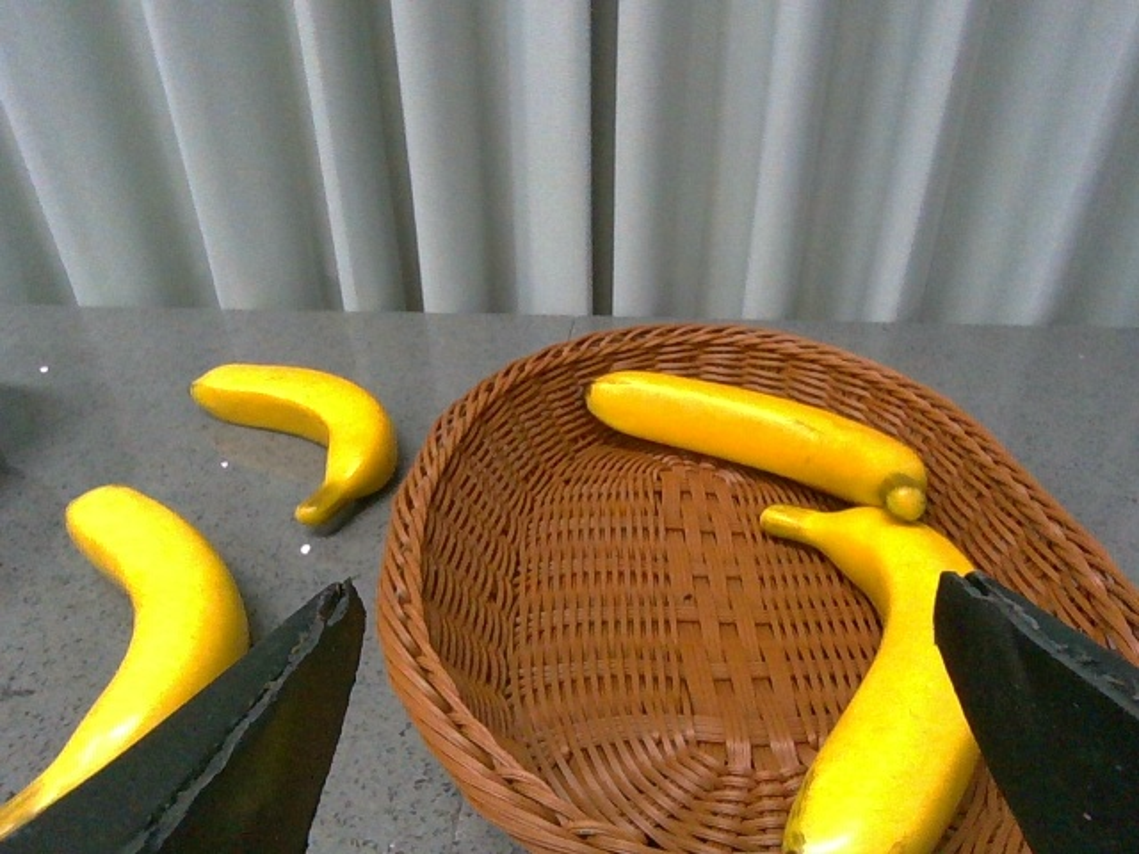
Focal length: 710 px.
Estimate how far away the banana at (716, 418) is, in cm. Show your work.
Actual size: about 17.7 cm
Endpoints: (594, 381), (925, 483)
Size in pixels = sqrt((925 - 594)^2 + (483 - 381)^2) = 346 px
Distance = focal length * actual size / size in pixels = 710 * 17.7 / 346 = 36.3 cm
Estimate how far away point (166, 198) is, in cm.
66.2
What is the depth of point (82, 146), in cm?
61.5
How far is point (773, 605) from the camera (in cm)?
31.0
